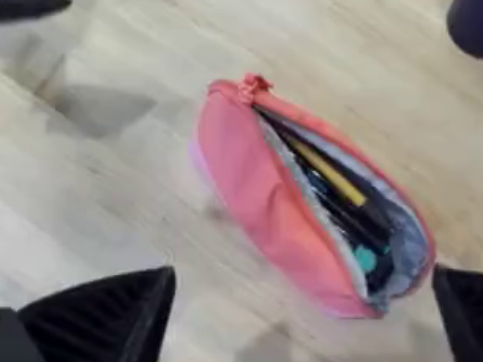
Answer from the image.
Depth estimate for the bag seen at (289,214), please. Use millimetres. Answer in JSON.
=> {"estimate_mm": 435}
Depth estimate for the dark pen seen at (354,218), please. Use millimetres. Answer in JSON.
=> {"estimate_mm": 471}
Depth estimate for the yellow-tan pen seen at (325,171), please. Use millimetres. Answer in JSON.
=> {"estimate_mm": 462}
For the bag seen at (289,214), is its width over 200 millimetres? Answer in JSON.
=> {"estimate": false}
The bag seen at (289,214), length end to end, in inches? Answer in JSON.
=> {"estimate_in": 8.8}
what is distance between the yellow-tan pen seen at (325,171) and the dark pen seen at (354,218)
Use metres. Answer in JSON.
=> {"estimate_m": 0.045}
